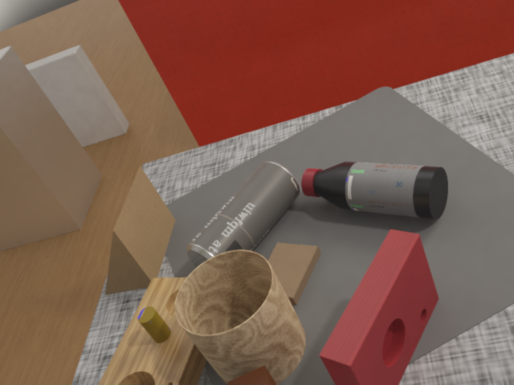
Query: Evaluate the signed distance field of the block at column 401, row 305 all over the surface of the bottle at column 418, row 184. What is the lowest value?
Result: ~3 inches
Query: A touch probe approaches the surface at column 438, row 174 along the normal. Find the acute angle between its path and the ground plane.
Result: ~1°
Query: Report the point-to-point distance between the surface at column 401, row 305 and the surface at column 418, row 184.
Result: ~6 inches
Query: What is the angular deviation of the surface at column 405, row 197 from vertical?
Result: ~29°
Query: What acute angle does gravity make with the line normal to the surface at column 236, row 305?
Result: ~89°
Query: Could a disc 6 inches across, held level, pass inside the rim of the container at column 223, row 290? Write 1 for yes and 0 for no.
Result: 0
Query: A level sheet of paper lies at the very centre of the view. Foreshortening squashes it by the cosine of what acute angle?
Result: ~54°
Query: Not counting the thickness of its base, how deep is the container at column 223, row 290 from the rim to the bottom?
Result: ~3 inches
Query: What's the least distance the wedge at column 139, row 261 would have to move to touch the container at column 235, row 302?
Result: ~5 inches
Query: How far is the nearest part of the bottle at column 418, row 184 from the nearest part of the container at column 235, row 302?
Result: ~5 inches
